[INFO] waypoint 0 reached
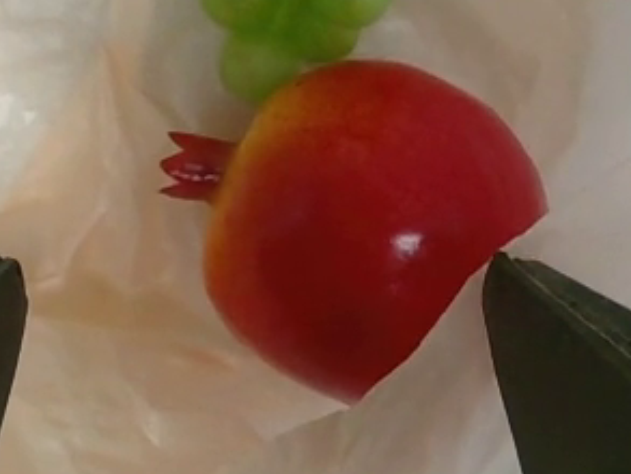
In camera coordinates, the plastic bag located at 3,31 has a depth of twenty centimetres.
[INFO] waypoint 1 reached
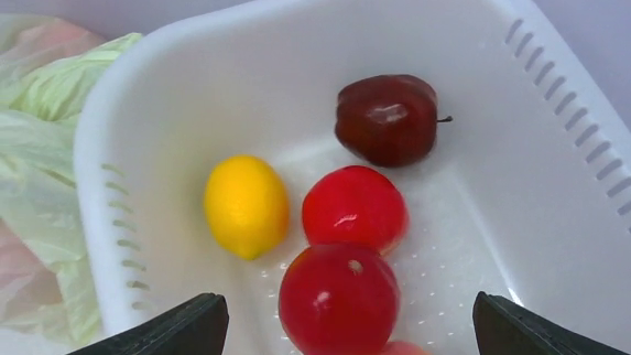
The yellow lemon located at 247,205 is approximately six centimetres in width.
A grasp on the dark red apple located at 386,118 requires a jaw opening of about eight centimetres.
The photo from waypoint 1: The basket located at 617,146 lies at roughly twenty-three centimetres from the camera.
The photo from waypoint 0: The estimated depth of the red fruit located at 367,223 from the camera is sixteen centimetres.
